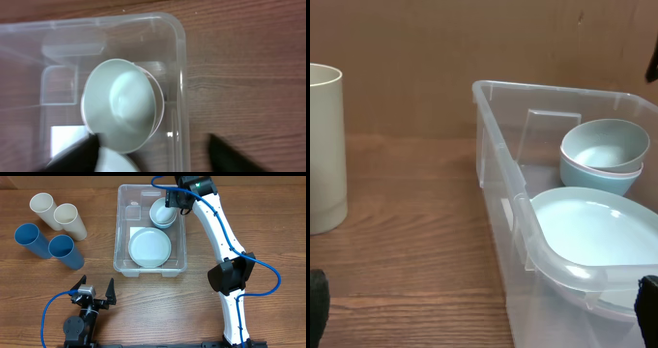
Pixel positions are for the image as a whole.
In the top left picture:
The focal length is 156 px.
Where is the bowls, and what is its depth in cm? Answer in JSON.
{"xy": [122, 102], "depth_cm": 25.5}
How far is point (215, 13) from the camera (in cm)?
27.9
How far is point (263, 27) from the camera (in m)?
0.269
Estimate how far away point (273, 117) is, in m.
0.254
